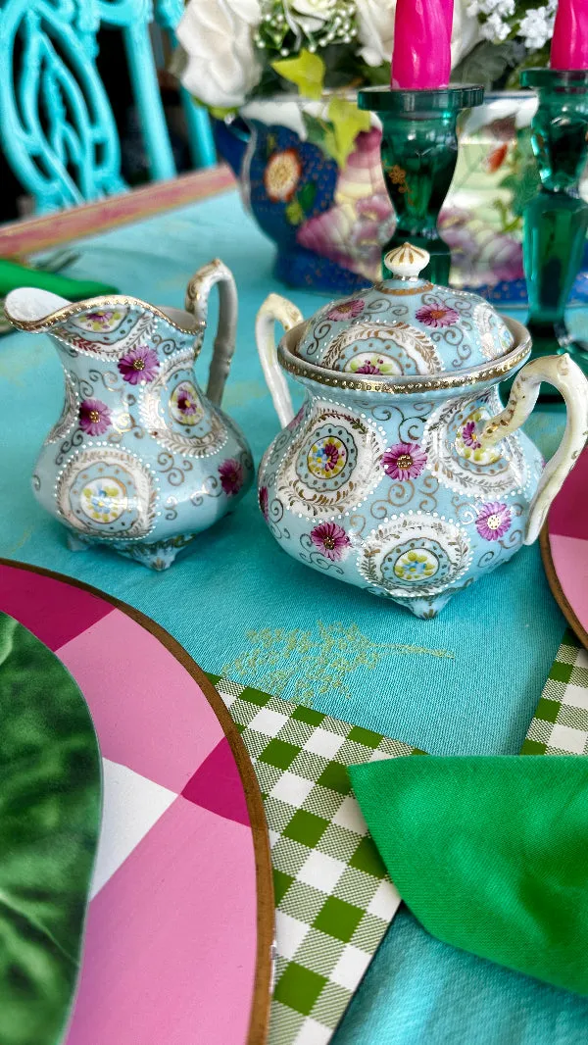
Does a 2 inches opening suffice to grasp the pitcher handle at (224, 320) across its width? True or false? true
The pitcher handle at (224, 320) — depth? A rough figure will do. approx. 24 inches
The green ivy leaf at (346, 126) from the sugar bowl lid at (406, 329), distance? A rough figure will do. approx. 13 inches
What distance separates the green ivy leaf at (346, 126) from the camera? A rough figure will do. approx. 31 inches
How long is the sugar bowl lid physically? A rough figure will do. approx. 4 inches
